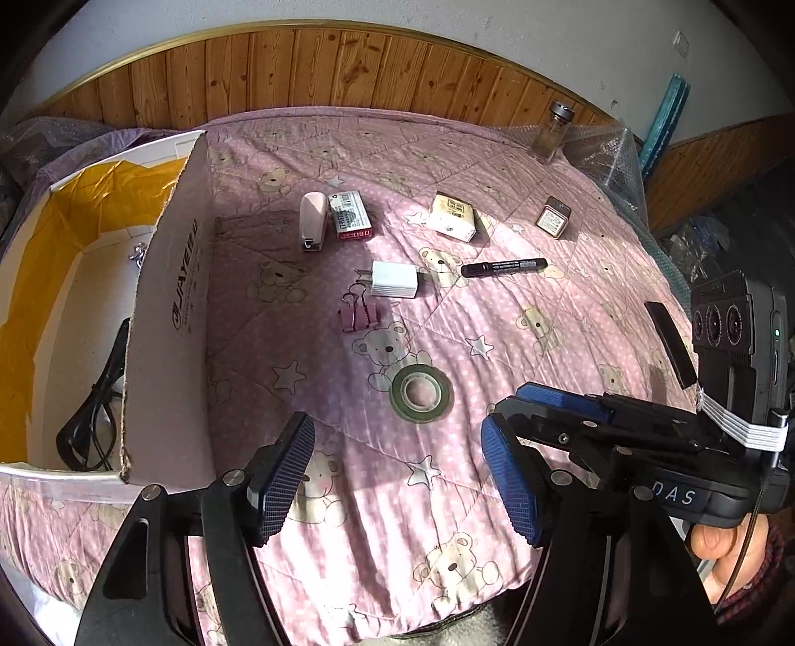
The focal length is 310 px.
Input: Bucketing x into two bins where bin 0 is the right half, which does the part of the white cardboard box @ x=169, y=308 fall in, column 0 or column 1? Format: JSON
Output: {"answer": "column 1"}
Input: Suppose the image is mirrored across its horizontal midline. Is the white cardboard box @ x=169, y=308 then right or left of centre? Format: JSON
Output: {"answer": "left"}
